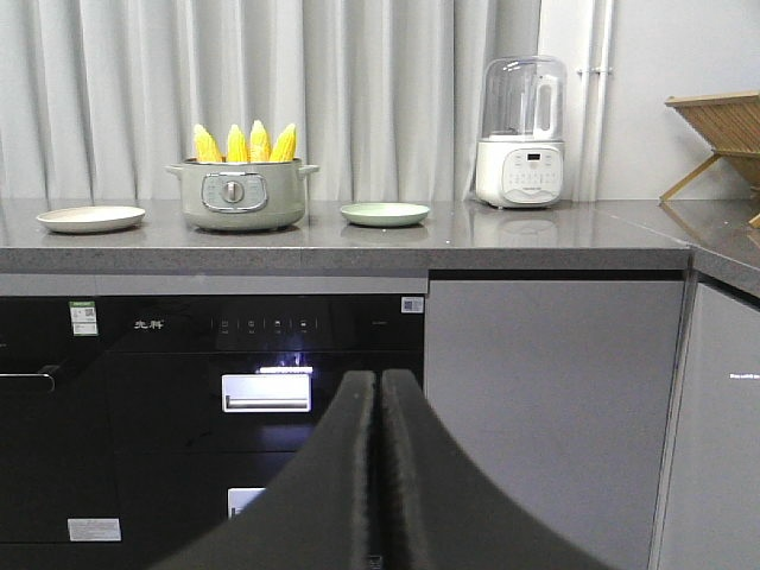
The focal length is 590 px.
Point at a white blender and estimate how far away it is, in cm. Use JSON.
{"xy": [521, 135], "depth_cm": 139.2}
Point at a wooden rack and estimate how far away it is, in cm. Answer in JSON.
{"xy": [719, 135], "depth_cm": 145.8}
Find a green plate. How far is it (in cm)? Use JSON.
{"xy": [386, 214], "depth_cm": 125.4}
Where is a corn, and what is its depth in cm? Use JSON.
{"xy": [236, 146], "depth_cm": 124.4}
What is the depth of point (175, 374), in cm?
108.7
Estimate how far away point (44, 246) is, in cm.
102.9
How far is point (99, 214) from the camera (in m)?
1.26
